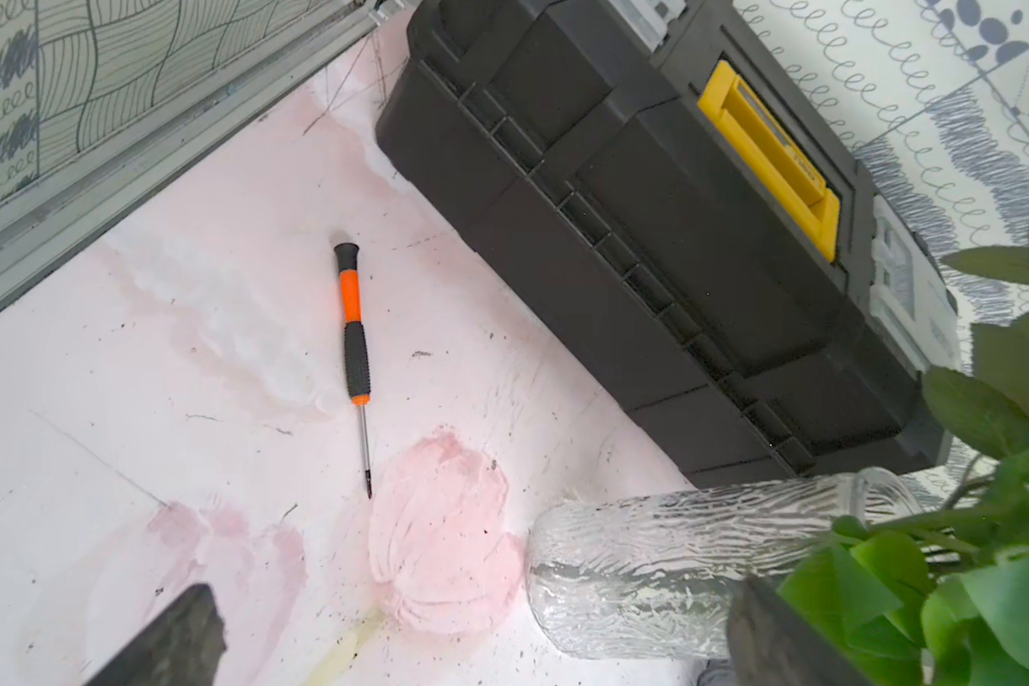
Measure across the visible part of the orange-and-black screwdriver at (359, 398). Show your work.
Physical size ≈ 14.4 cm
Opposite edges: (345, 242), (369, 498)
Size in the image = √((369 − 345)² + (498 − 242)²) = 257 px
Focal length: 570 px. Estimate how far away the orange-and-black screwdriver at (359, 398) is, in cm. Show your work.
Distance from the camera = focal length × physical size ÷ size in the image = 570 × 14.4 ÷ 257 = 31.9 cm
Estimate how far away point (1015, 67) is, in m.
0.39
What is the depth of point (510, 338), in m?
0.42
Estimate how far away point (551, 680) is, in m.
0.34
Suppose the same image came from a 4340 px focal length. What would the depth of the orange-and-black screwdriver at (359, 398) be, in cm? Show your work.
Distance from the camera = focal length × physical size ÷ size in the image = 4340 × 14.4 ÷ 257 = 243.2 cm
